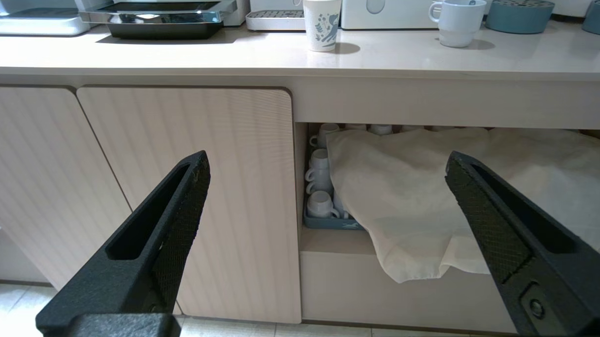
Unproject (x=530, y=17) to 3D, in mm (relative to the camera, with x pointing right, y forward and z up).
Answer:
(483, 667, 316)

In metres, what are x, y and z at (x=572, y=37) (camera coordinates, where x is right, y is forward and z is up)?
(0.567, 0.662, 0.272)

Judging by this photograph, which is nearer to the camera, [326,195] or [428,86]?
[428,86]

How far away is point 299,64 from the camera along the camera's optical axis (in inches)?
22.04

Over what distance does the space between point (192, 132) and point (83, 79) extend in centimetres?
21.4

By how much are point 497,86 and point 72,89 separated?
0.762 m

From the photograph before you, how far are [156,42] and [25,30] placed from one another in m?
0.342

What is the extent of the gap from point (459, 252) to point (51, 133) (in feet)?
3.225

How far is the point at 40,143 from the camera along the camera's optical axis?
686 mm

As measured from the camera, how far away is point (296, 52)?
61.0 cm

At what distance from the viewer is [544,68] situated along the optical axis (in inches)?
20.62

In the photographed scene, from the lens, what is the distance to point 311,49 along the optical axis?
61.9cm

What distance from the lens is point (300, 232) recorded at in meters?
0.852

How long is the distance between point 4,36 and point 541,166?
1.310 meters

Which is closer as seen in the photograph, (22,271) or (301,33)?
(301,33)

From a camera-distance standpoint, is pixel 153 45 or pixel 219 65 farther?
pixel 153 45

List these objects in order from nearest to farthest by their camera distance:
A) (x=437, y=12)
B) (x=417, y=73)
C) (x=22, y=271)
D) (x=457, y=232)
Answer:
(x=417, y=73), (x=437, y=12), (x=457, y=232), (x=22, y=271)

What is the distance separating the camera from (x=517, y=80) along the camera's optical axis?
525 mm

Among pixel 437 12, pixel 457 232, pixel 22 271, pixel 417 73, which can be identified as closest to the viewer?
pixel 417 73

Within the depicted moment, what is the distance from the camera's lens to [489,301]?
90.5 cm

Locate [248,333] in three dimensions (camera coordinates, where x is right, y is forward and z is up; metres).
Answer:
(-0.173, 1.047, -0.547)

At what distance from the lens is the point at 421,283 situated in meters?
0.879

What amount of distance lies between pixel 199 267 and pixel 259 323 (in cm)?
33.8
